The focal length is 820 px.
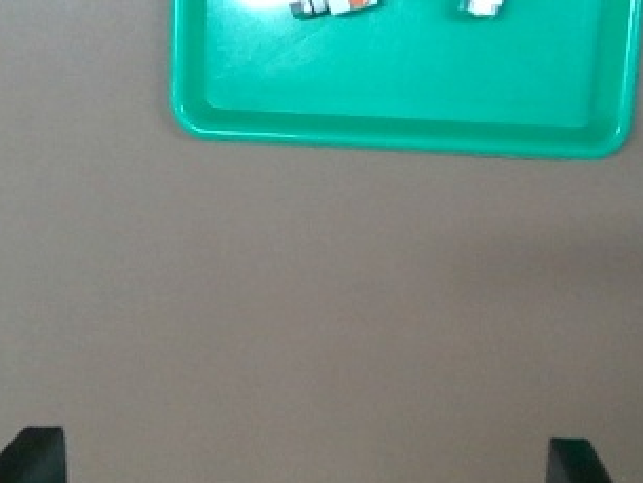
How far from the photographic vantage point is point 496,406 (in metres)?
0.668

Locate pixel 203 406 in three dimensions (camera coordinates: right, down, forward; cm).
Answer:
(-9.6, 13.3, 68.6)

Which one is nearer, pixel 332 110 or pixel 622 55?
pixel 622 55

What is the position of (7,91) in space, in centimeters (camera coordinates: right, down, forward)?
(-24.1, -11.6, 63.0)

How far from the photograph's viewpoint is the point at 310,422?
683 millimetres

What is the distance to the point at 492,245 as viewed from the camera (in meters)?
0.634

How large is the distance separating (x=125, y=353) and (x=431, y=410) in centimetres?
25.2

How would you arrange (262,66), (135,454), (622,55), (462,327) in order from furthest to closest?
(135,454) > (462,327) > (262,66) > (622,55)

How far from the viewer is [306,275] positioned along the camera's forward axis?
2.136 ft

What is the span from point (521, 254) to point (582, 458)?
1.656 feet

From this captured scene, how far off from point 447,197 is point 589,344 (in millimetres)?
166

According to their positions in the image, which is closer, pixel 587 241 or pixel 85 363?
pixel 587 241

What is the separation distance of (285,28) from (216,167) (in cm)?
11.9

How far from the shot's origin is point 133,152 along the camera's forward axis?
635 millimetres

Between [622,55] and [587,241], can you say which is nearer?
[622,55]

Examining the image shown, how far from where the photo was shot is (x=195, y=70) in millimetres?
608

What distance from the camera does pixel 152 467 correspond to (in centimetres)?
70.3

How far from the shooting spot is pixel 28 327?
679 millimetres

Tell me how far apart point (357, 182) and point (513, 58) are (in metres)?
0.151

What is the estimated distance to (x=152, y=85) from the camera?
2.038 ft

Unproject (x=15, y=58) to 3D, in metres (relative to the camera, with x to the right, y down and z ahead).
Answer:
(-0.232, -0.140, 0.623)

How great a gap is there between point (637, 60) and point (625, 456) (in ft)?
1.060

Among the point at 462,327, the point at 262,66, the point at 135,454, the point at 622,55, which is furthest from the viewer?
the point at 135,454
